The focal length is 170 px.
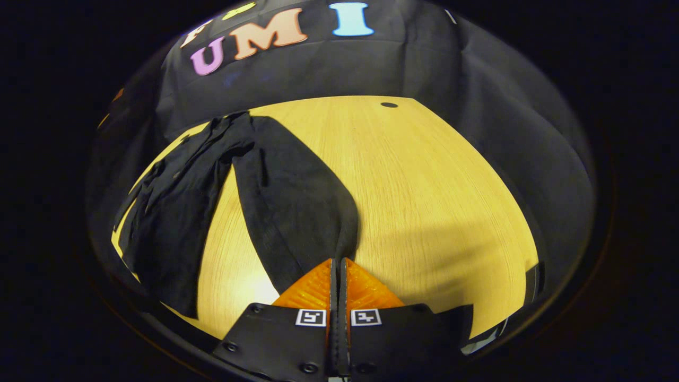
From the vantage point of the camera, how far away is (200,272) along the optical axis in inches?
6.05

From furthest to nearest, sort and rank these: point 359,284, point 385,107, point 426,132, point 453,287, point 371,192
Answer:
1. point 385,107
2. point 426,132
3. point 371,192
4. point 453,287
5. point 359,284

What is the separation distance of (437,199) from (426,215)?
3.6cm

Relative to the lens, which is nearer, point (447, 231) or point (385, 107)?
point (447, 231)

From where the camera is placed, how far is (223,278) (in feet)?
0.50

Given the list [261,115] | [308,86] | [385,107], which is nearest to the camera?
[385,107]

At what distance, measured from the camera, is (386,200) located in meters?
0.20

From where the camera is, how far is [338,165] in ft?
0.82

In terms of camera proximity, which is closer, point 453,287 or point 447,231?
point 453,287

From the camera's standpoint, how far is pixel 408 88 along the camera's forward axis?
1.721ft

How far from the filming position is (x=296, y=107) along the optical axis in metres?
0.47

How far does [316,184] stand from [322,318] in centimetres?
18.1

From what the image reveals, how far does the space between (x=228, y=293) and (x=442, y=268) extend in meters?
0.23

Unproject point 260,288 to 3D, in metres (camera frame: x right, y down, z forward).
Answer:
(-0.078, 0.094, 0.148)

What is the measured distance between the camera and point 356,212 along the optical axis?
191 mm

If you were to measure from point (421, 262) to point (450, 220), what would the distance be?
0.07 meters

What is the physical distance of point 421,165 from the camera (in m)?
0.24

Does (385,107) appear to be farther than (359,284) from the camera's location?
Yes

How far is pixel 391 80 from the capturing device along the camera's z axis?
509 millimetres

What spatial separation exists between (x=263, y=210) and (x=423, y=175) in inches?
8.83

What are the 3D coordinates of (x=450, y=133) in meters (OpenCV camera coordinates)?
(0.260, -0.190, 0.304)

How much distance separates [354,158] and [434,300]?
0.24m

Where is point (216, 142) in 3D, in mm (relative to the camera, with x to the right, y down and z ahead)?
(-314, -190, 346)
